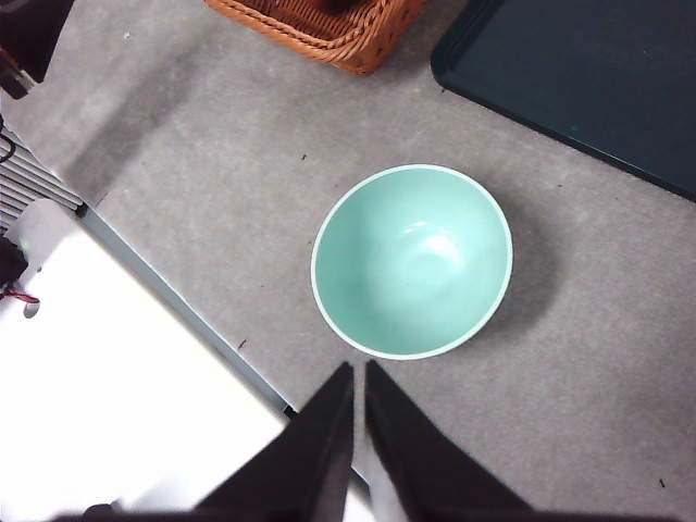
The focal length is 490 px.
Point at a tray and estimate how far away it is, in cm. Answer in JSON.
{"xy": [587, 82], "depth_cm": 33.7}
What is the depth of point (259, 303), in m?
0.373
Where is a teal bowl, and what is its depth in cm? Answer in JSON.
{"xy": [412, 260], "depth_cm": 34.2}
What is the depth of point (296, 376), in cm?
34.4
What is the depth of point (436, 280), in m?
0.331
